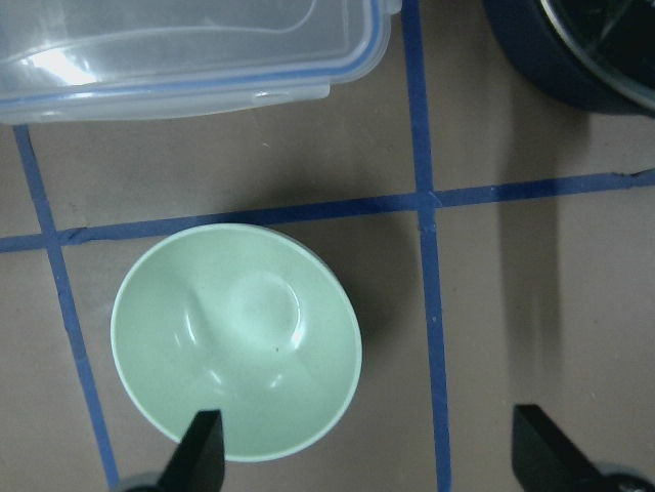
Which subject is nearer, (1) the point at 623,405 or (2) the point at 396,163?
(2) the point at 396,163

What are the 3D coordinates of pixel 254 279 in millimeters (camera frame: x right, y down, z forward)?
(-46, 20, 293)

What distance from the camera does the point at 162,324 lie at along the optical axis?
286 millimetres

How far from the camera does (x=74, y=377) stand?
0.33 metres

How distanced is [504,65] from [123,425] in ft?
1.11

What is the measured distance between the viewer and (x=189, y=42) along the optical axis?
0.22m

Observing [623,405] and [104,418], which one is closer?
[623,405]

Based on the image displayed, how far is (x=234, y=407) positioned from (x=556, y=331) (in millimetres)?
202

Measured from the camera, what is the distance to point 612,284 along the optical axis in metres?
0.28

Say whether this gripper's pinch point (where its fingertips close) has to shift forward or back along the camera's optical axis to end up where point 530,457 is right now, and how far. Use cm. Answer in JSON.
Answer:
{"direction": "back", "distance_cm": 2.8}

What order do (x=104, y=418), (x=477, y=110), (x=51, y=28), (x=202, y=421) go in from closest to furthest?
(x=202, y=421) < (x=51, y=28) < (x=477, y=110) < (x=104, y=418)

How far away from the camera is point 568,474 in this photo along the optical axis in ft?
0.36

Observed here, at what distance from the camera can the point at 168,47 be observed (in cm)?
22.5

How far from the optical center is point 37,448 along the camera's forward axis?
1.135ft

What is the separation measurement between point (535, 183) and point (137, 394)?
253 mm

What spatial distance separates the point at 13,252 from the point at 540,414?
32.1cm

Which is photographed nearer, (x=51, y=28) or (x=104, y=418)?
(x=51, y=28)

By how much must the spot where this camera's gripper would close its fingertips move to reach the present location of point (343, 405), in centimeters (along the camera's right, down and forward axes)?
(-0.5, 2.6, 9.1)

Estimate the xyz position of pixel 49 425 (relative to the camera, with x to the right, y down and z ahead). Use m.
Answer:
(-0.201, 0.129, 0.340)

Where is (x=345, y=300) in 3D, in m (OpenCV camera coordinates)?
(0.008, 0.027, 0.236)

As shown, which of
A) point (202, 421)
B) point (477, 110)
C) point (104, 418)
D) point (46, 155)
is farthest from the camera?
point (104, 418)

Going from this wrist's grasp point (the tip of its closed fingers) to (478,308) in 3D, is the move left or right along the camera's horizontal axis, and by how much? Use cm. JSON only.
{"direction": "right", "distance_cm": 7.9}

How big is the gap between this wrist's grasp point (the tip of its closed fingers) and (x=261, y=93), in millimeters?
136

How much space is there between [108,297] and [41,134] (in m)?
0.11

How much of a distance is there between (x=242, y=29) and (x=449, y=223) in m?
0.15

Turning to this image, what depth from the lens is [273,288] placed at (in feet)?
0.96

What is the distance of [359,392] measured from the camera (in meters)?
0.31
